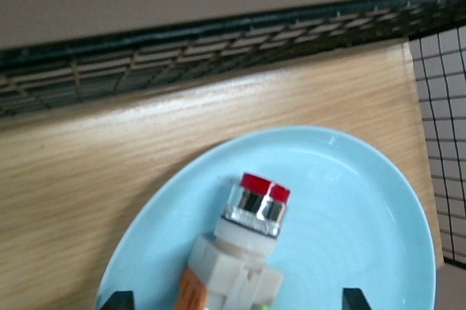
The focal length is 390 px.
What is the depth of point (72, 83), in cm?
10.8
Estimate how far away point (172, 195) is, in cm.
16.9
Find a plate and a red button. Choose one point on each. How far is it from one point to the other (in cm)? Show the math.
Plate: pixel (362, 241), depth: about 21.7 cm
Red button: pixel (238, 272), depth: about 15.5 cm
Difference across the image: about 6.5 cm
Depth difference = 21.7 - 15.5 = 6.2 cm
Distance = sqrt(difference across the image^2 + depth difference^2) = sqrt(6.5^2 + 6.2^2) = 9.0 cm
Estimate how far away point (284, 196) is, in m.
0.171
